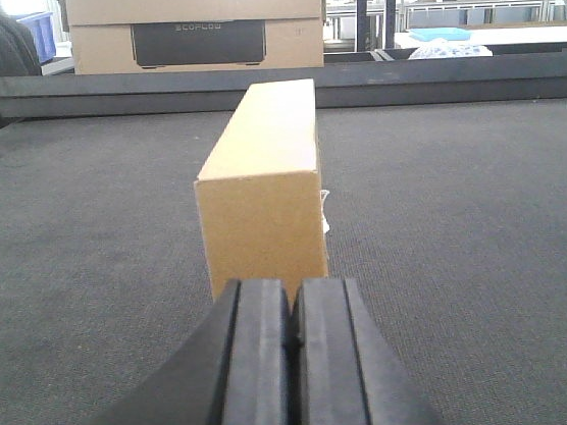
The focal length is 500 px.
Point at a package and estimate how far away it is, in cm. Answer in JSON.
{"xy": [265, 186], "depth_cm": 21.5}
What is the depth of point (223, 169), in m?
0.222
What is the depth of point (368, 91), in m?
0.957
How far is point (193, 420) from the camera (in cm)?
6.9
